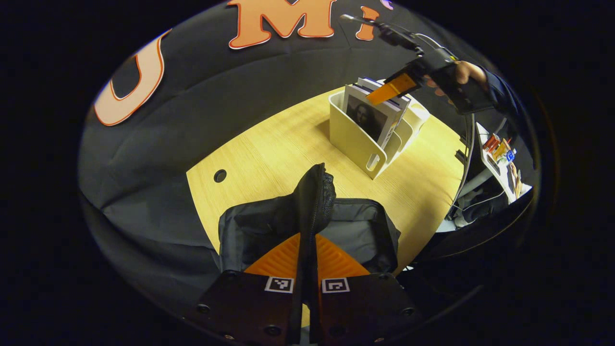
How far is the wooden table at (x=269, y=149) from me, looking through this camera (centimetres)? About 52.9 centimetres.
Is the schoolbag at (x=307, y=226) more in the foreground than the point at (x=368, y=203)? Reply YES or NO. YES.
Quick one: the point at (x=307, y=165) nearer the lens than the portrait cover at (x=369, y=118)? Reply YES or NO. NO.
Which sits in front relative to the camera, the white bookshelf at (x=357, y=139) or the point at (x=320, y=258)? The point at (x=320, y=258).
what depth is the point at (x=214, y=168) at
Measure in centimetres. About 50.6 centimetres.
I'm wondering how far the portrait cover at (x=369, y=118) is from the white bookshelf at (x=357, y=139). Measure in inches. About 2.9 inches.
